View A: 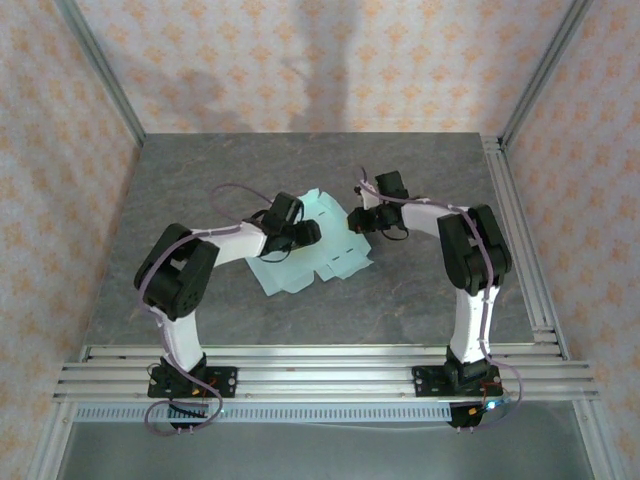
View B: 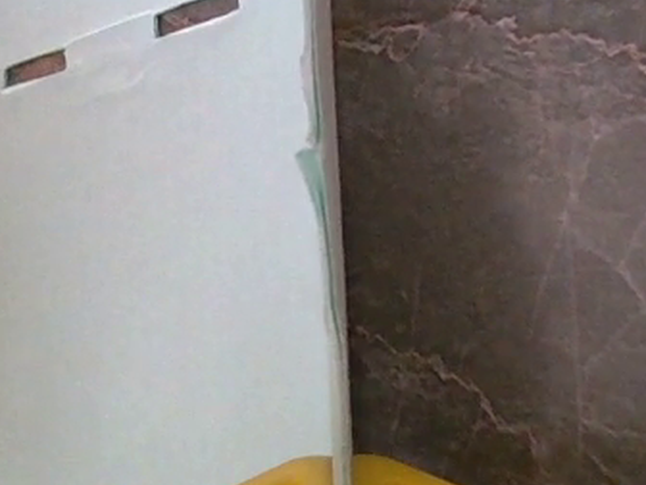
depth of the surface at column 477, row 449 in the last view 4.1 inches
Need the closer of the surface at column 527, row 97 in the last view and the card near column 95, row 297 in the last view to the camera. the surface at column 527, row 97 in the last view
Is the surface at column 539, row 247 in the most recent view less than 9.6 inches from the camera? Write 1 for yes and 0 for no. 1
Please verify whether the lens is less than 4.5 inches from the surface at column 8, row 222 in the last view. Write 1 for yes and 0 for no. 0
